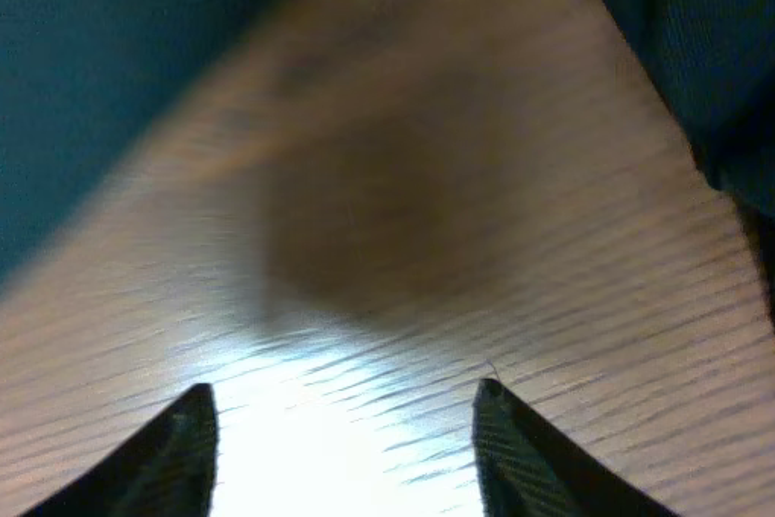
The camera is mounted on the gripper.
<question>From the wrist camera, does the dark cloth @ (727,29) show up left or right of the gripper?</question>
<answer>right</answer>
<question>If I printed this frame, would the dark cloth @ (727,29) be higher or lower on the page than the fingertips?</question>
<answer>Higher</answer>
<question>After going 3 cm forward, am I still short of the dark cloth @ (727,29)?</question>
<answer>Yes</answer>
